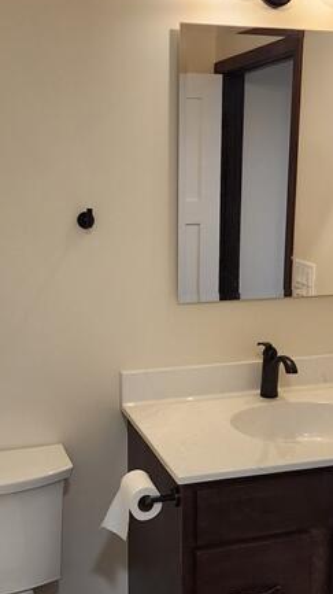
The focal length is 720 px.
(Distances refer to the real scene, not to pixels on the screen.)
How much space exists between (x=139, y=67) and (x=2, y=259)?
660mm

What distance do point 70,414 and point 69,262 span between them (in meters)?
0.46

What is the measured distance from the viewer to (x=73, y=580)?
2.22m

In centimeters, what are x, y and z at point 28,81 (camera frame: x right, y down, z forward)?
(-37, -58, 196)

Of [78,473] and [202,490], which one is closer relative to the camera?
[202,490]

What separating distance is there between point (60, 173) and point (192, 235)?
426 mm

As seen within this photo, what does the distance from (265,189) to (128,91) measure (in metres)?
0.50

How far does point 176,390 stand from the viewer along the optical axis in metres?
2.21

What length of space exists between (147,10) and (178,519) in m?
1.37

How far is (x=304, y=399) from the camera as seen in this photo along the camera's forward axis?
2.22 meters

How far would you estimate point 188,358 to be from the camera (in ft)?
7.31

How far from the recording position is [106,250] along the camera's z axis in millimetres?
2091

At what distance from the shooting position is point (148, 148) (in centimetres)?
208

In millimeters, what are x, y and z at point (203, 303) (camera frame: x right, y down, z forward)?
(114, 22, 2211)

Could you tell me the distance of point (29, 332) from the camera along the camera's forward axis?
80.9 inches

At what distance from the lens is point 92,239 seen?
2073 mm

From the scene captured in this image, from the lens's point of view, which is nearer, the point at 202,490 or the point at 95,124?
the point at 202,490

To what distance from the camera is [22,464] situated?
1.97 meters

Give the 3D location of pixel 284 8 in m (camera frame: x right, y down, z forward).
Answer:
(0.34, -0.84, 2.13)

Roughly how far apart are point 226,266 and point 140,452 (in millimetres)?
618
